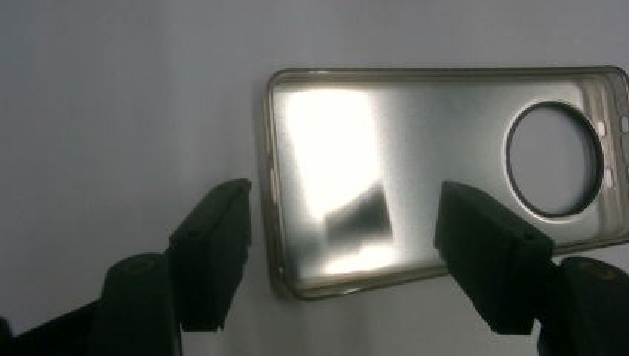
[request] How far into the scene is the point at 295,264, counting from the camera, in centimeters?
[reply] 11.7 cm.
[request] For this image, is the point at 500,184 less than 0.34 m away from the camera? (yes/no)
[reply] Yes.
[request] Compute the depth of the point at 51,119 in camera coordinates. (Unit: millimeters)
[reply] 99 mm.
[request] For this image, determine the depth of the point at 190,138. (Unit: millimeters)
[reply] 110 mm.
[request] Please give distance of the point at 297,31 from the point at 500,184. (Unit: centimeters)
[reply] 10.8 cm.
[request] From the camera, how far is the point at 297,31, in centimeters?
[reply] 12.1 cm.
